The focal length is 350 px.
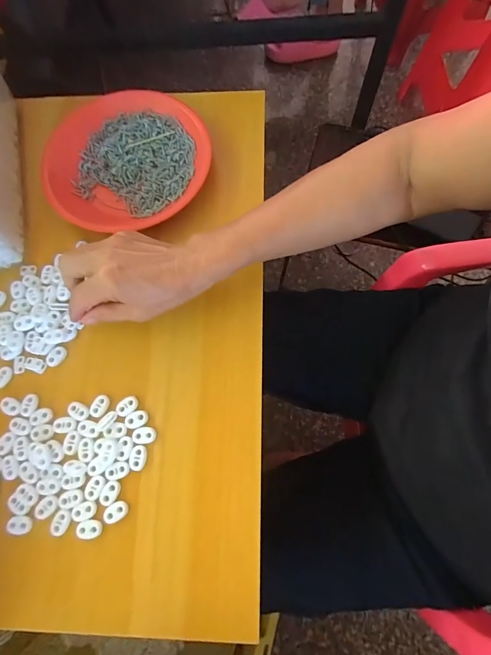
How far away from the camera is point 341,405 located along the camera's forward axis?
0.47 m

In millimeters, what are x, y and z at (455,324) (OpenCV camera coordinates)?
(194, -3, 325)

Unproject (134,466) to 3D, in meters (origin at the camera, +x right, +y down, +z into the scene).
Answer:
(-0.105, 0.131, 0.332)

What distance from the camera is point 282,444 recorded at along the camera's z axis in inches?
32.96

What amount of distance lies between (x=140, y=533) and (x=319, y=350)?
269 millimetres

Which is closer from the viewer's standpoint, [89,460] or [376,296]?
[89,460]

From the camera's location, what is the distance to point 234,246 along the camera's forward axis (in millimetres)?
330

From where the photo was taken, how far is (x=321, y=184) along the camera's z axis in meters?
0.33

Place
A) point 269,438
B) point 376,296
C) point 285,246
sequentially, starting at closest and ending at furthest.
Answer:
point 285,246 → point 376,296 → point 269,438

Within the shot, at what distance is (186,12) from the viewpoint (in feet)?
4.63

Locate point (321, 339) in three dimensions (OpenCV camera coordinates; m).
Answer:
(0.095, 0.015, 0.436)

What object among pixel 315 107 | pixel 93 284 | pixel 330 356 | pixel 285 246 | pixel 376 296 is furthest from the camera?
pixel 315 107

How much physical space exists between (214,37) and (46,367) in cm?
58.3

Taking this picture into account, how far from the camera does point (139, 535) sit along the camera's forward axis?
0.31 meters

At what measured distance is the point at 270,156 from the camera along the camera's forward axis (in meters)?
1.05

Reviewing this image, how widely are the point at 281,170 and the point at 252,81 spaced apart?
38.0 cm

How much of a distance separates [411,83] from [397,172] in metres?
1.03

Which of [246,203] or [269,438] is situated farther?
[269,438]

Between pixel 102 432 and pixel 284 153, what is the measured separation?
98.4 centimetres

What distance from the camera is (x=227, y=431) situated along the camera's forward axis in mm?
346

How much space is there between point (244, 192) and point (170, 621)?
1.452ft

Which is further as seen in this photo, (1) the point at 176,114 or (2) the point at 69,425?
(1) the point at 176,114

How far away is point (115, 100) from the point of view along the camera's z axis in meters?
0.44
